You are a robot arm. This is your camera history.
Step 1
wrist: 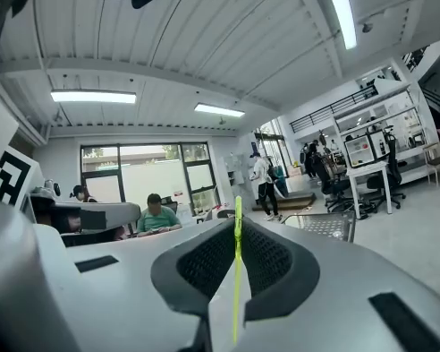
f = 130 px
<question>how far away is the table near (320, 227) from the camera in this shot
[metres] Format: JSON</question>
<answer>{"estimate_m": 0.86}</answer>
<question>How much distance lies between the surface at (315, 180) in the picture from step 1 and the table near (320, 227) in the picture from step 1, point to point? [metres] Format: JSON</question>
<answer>{"estimate_m": 3.74}</answer>
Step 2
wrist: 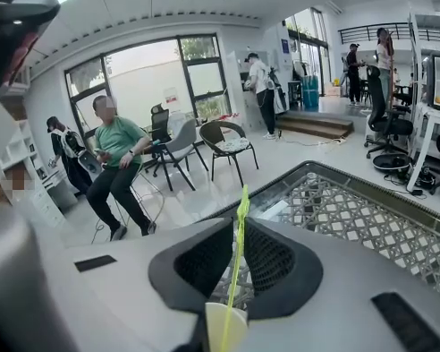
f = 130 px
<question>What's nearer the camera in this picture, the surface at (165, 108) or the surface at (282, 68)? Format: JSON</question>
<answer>{"estimate": "surface at (165, 108)"}</answer>
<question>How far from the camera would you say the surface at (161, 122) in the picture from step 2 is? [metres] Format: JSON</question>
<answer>{"estimate_m": 2.26}</answer>
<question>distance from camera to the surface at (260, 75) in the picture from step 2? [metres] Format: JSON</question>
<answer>{"estimate_m": 1.70}</answer>
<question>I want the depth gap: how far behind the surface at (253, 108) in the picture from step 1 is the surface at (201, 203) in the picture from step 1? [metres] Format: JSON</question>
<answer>{"estimate_m": 0.81}</answer>
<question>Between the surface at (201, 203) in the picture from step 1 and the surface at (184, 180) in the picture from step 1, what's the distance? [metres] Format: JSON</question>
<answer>{"estimate_m": 0.82}</answer>
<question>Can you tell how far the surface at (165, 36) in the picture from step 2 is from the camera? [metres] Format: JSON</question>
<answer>{"estimate_m": 1.85}</answer>
